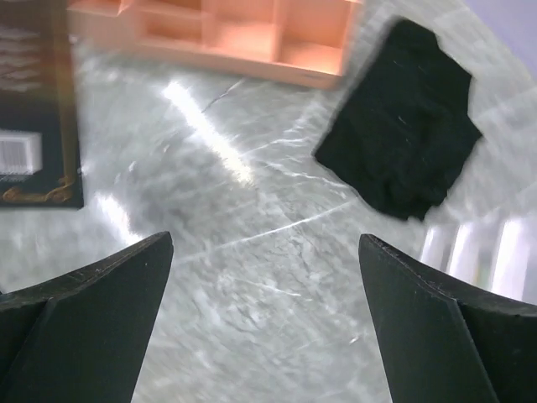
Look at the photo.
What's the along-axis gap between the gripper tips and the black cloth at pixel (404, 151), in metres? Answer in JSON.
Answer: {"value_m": 0.215}
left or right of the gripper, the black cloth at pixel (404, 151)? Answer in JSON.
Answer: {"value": "right"}
